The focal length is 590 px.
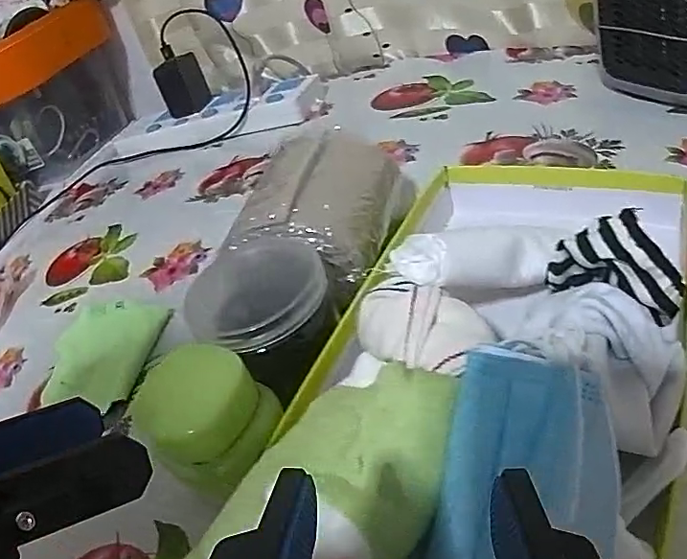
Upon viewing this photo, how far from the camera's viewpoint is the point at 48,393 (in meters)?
0.36

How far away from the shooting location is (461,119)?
49.0cm

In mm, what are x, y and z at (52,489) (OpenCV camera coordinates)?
(-74, 50, 128)

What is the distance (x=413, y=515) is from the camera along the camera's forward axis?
16.7 cm

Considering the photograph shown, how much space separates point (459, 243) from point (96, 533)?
228 millimetres

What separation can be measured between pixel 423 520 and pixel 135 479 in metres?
0.09

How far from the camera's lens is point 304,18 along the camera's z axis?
657mm

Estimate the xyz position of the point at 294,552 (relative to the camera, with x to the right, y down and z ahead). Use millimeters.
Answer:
(-9, 46, 93)

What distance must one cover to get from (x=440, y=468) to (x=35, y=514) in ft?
0.39

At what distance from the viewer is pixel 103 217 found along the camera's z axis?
559 millimetres

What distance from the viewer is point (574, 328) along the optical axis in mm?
180

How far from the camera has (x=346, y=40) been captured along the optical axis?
658 millimetres

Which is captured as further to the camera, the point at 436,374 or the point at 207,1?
the point at 207,1

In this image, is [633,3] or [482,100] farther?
[482,100]

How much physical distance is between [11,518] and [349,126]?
0.48m

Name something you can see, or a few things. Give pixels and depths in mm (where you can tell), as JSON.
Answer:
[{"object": "green towel", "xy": [374, 454], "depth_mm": 178}, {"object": "green pouch", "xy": [105, 343], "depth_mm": 372}, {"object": "blue face mask", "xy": [517, 454]}, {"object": "lime-green box", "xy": [680, 291], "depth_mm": 204}, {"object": "power strip", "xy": [230, 113], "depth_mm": 608}, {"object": "green-lidded tub", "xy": [201, 406], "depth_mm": 221}]

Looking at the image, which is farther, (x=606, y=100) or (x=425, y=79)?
(x=425, y=79)

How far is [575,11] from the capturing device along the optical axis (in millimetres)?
540
